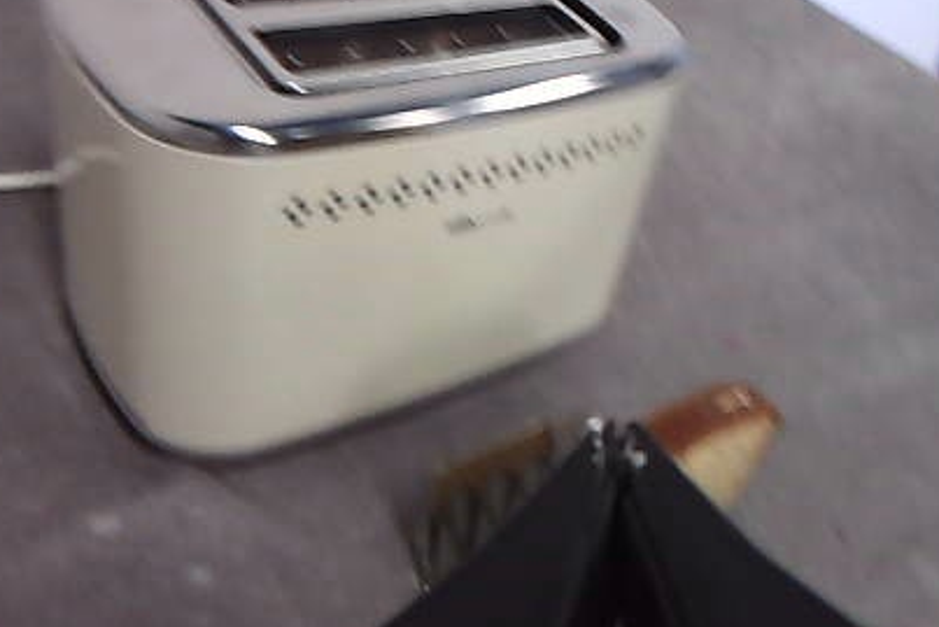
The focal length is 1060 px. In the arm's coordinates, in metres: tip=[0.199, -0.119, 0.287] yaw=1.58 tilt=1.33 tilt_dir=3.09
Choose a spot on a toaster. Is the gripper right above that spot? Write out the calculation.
Toaster: pixel (357, 161)
Where the gripper would land: below the picture
Offset right in the picture ≈ -0.069 m
Offset up in the picture ≈ 0.229 m
Picture right, in the arm's axes = (cos(yaw), sin(yaw)) = (cos(1.58), sin(1.58)) = (-0.009, 1.000)
Picture up, in the arm's axes = (-sin(yaw), cos(yaw)) = (-1.000, -0.009)
Move = offset right × picture right + offset up × picture up = -0.069 × (-0.009, 1.000) + 0.229 × (-1.000, -0.009) = (-0.228, -0.071) m
New position = tip + move = (0.199, -0.119) + (-0.228, -0.071) = (-0.029, -0.190) m
Length of the move = √((-0.228)² + (-0.071)²) = 0.239 m
Lined up (within 0.02 m)? 0.239 ≥ 0.02, so no
